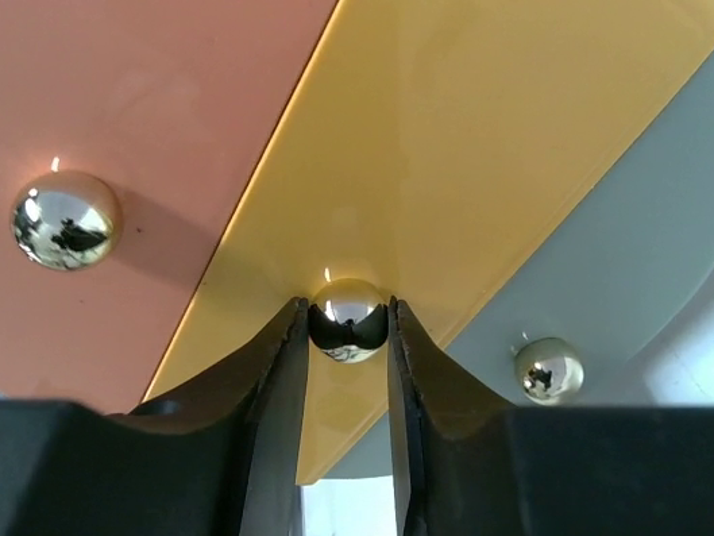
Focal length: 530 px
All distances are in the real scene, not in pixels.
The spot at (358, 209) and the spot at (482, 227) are 3 centimeters apart.
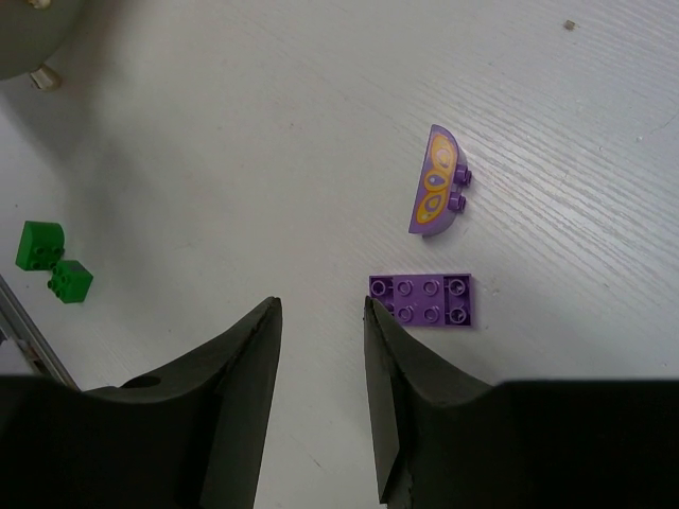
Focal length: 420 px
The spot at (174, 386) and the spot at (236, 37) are 34 centimeters apart.
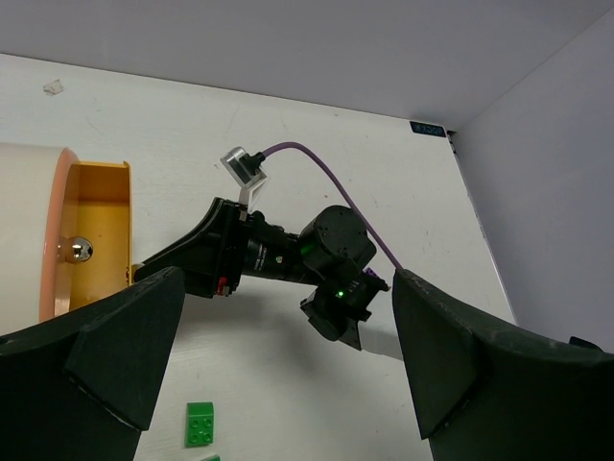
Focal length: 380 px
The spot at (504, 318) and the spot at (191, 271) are 68 centimeters apart.
